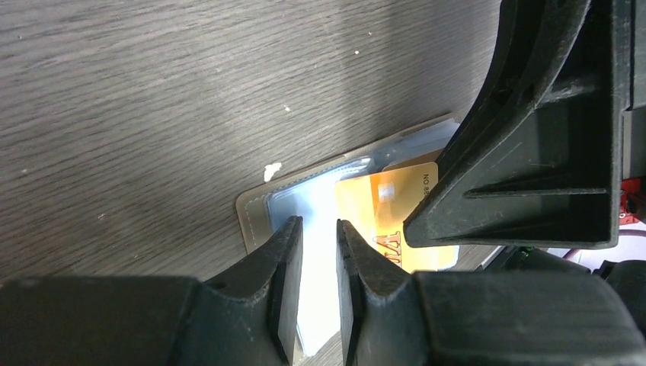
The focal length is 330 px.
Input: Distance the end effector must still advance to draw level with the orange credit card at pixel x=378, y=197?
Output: 2.2 centimeters
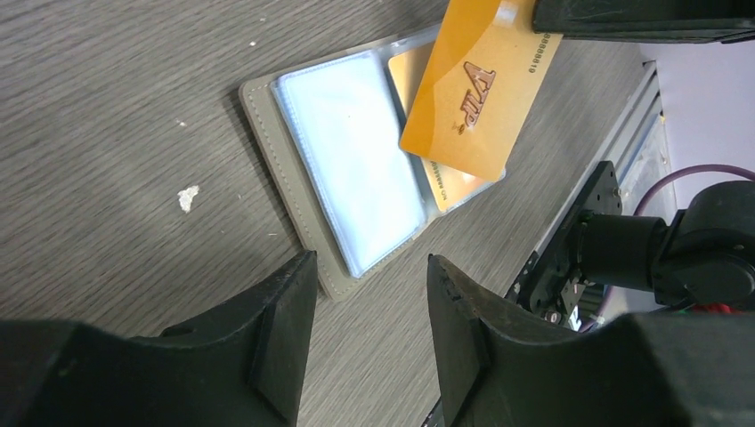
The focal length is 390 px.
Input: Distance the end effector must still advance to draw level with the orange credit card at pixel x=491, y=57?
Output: 8.9 centimeters
